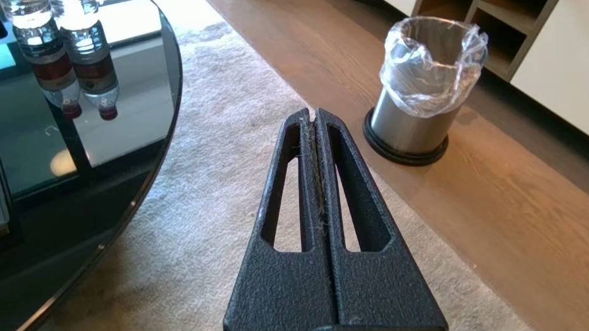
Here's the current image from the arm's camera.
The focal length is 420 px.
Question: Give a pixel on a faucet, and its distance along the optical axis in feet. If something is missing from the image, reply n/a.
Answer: n/a

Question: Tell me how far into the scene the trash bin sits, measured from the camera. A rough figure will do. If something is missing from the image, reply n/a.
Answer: about 3ft

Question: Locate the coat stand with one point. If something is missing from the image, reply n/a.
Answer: n/a

